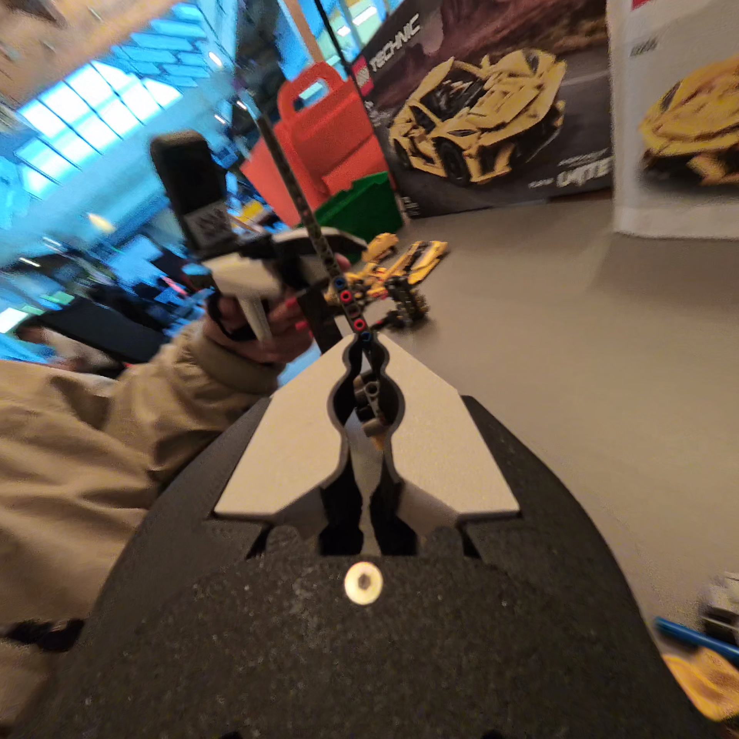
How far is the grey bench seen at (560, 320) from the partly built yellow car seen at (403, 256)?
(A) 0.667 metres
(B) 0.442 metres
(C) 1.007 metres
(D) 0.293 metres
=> (D)
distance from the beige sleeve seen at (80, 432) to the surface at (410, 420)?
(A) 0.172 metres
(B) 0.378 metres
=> (B)
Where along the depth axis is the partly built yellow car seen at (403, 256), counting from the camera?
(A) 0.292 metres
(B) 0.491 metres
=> (B)
